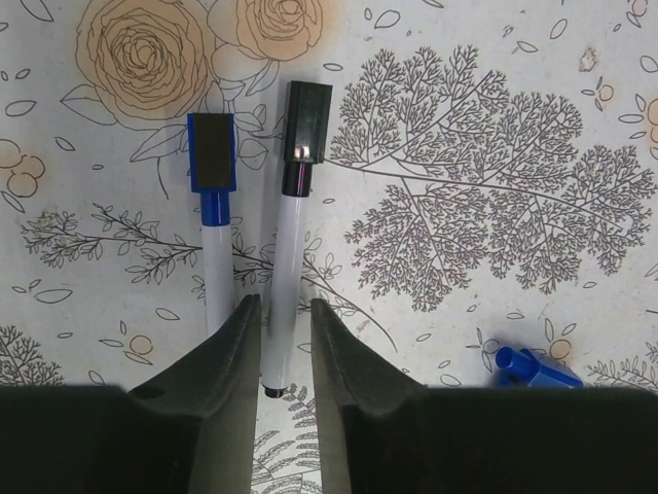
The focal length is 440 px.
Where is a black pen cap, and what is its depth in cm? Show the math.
Location: (309, 95)
Edge pixels: (304, 163), (310, 82)
Size in the image = √((310 − 304)² + (163 − 82)²) = 81 px
True size ≈ 2.3 cm
Distance from the camera = focal length × true size ÷ size in the image = 440 × 2.3 ÷ 81 = 12.5 cm
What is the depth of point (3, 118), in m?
0.126
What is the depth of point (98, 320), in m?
0.145
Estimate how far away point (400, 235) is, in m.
0.155
